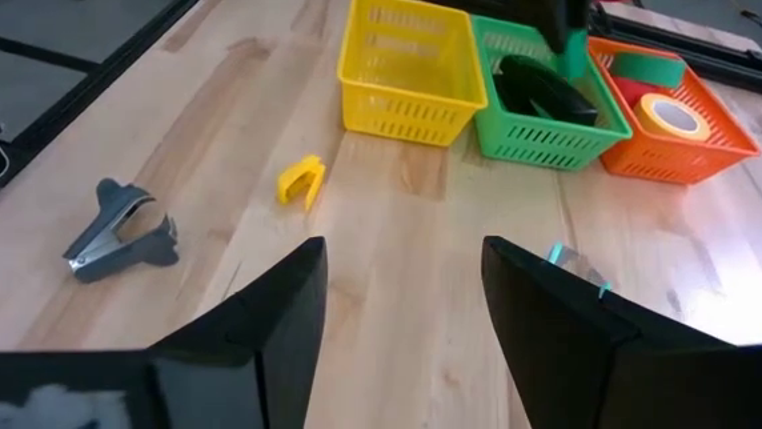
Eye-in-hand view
If I want the fingers aimed exactly at the black stapler at x=549, y=89, how do I shift them without going forward? Roughly is fine.
right: 14cm / up: 0cm
What is the Euclidean distance from the gripper fingertips to the dark staple remover at x=120, y=229? Roughly is fine.
roughly 21cm
Would the hand remain short of the black stapler at x=549, y=89 following a 20cm forward move along its axis? True or false?
true
